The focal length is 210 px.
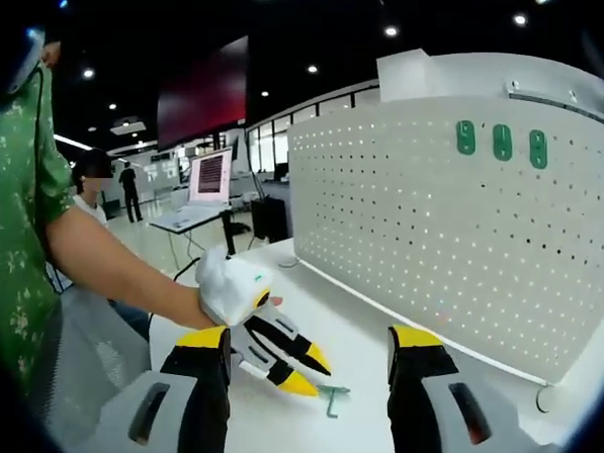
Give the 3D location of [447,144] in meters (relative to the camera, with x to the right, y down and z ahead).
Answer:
(0.188, -0.109, 0.216)

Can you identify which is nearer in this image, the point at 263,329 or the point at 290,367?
the point at 290,367

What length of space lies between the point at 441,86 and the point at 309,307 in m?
2.892

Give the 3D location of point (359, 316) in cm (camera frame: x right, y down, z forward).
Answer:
(10.7, 17.0, 36.5)

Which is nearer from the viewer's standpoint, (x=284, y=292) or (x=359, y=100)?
(x=284, y=292)

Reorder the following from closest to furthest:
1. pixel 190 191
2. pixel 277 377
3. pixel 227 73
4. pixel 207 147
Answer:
1. pixel 277 377
2. pixel 227 73
3. pixel 190 191
4. pixel 207 147

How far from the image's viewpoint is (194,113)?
2.244 feet

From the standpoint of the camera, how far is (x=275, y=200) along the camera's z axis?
2674mm

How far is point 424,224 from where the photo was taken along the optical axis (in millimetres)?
276

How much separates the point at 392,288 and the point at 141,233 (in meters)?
4.967

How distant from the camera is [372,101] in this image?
3162 millimetres

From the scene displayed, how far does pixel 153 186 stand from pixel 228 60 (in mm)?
5648

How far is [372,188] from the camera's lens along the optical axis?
34.3 centimetres

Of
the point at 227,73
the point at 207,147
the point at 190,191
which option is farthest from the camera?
the point at 207,147

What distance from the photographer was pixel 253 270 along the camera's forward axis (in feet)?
0.693

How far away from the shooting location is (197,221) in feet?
2.280

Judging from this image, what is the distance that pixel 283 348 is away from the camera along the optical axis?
0.742 feet

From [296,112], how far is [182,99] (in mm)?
4815

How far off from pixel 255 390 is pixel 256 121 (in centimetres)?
685.3

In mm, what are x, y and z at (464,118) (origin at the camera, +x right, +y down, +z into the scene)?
(202, -137, 184)

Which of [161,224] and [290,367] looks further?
[161,224]

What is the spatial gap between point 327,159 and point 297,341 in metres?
0.336

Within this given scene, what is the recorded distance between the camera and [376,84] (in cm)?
297.0
